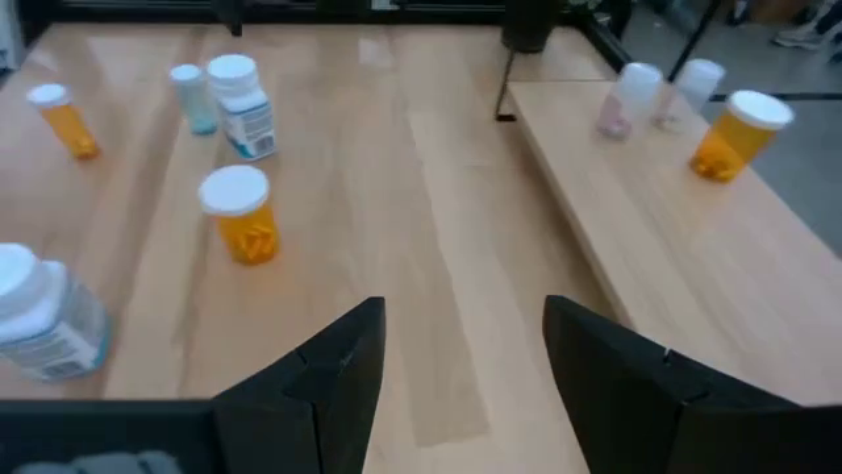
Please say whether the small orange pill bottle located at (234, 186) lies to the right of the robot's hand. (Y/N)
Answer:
N
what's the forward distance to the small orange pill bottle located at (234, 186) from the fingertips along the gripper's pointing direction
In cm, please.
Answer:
Approx. 18.9 centimetres
